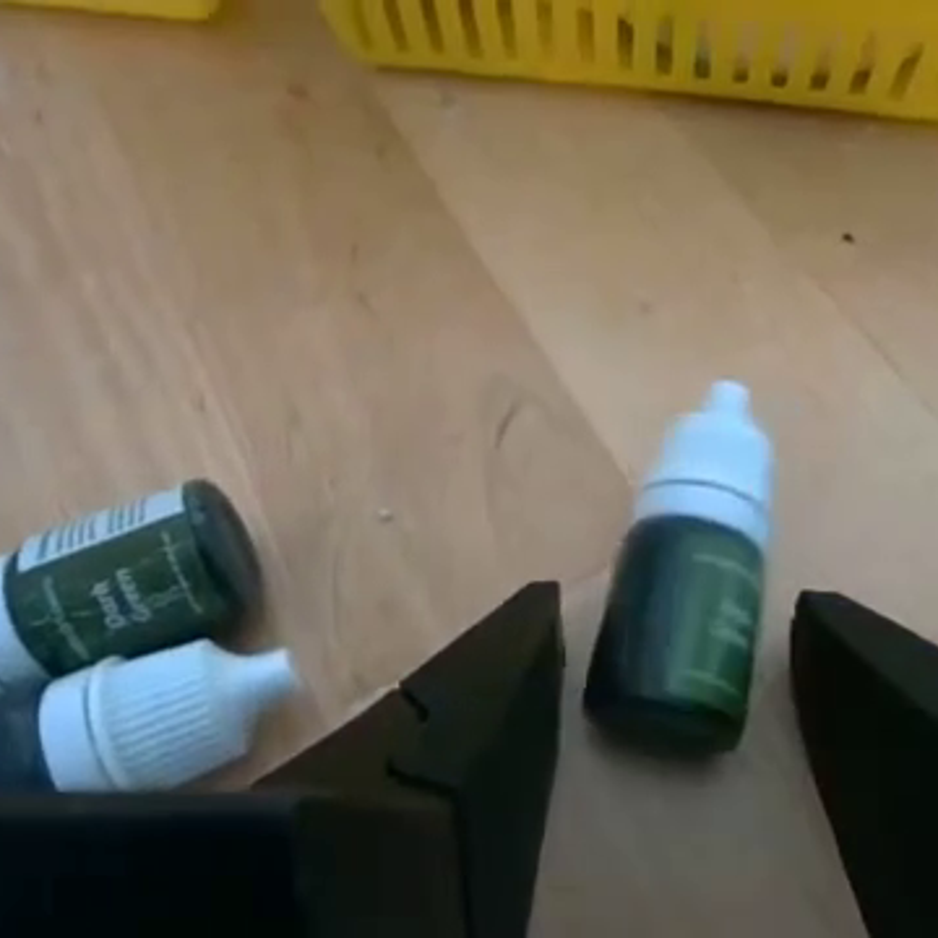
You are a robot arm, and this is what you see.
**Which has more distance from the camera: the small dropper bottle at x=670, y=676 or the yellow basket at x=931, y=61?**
yellow basket

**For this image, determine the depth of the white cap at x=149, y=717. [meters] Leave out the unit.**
0.091

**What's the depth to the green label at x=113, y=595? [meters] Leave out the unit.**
0.096

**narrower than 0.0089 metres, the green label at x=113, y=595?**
No.

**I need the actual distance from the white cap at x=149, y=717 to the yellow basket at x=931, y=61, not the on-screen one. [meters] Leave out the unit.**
0.151

